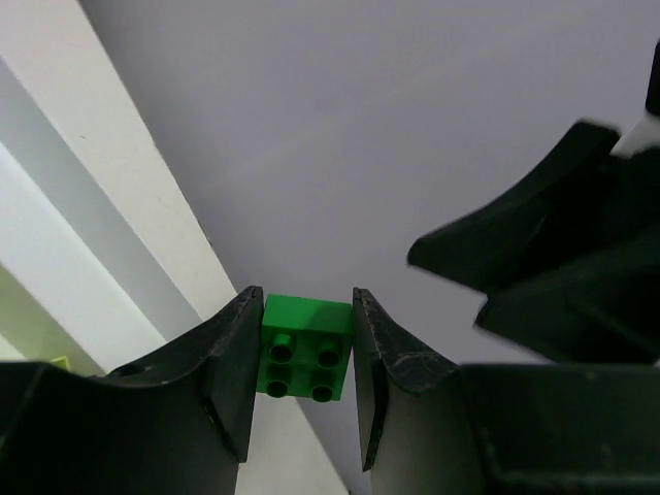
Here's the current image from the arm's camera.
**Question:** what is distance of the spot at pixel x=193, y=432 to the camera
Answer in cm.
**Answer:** 6.9

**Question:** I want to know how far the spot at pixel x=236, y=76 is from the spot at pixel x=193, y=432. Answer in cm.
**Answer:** 41.4

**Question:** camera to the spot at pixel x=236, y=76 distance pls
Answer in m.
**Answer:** 0.418

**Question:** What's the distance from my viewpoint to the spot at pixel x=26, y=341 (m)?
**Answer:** 0.189

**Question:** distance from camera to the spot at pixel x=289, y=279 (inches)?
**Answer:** 18.6

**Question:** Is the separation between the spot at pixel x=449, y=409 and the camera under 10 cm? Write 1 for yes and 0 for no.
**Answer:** 1

